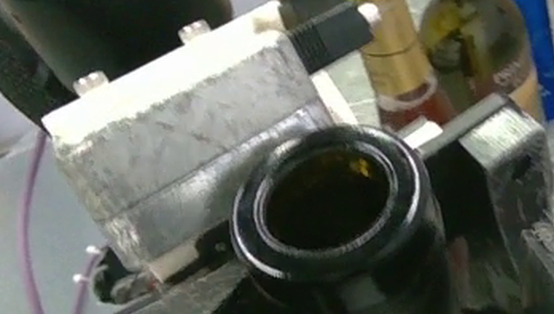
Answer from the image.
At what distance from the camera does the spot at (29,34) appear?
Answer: approx. 20.1 cm
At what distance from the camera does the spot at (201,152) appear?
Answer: approx. 12.9 cm
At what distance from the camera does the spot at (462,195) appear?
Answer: approx. 18.1 cm
